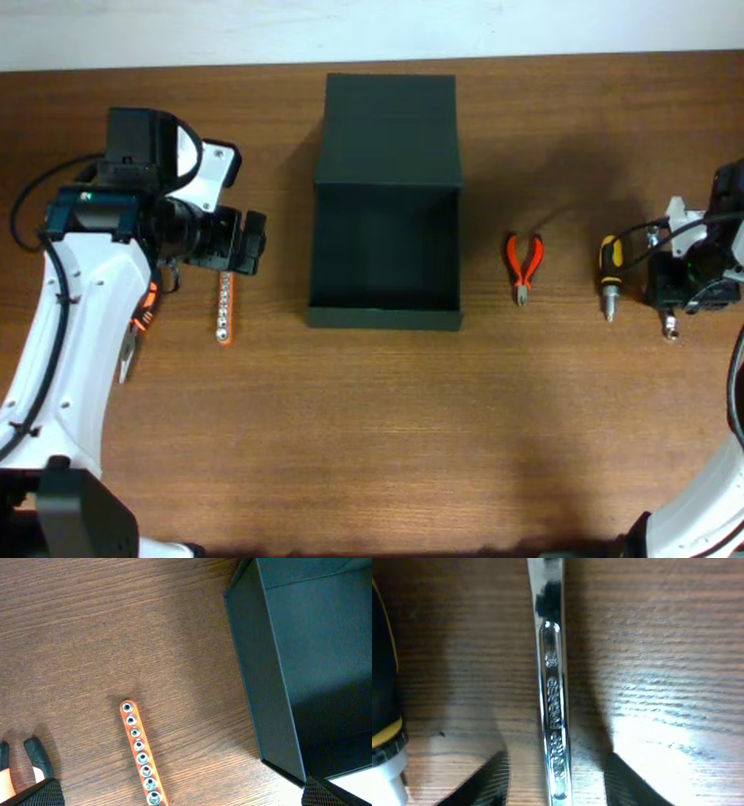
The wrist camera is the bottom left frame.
**How far are the pincers' tips from the orange socket rail at (142, 760)? No need to be exact.**
The straight-line distance between the gripper tips and the orange socket rail at (142, 760) is 16 centimetres.

